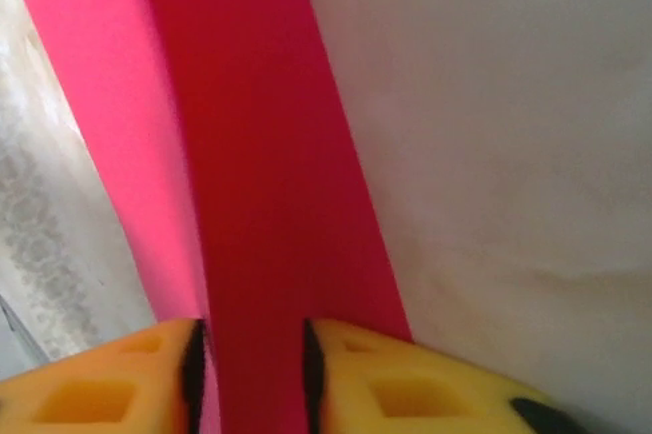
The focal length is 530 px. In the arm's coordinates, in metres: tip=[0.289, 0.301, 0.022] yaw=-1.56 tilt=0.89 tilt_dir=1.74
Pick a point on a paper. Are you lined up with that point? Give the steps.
Paper: at (225, 152)
Going straight down, the gripper lands at: (254, 343)
Gap right in the image ≈ -0.008 m
Gap up in the image ≈ 0.037 m
Image right, in the arm's axes = (cos(yaw), sin(yaw)) = (cos(-1.56), sin(-1.56)) = (0.011, -1.000)
Image up, in the arm's axes = (-sin(yaw), cos(yaw)) = (1.000, 0.011)
Move = gap right × image right + gap up × image up = -0.008 × (0.011, -1.000) + 0.037 × (1.000, 0.011) = (0.037, 0.008) m
New position = tip + move = (0.289, 0.301) + (0.037, 0.008) = (0.326, 0.309) m
Distance to move = √(0.037² + 0.008²) = 0.038 m
Lined up (within 0.02 m)? 0.038 ≥ 0.02, so no
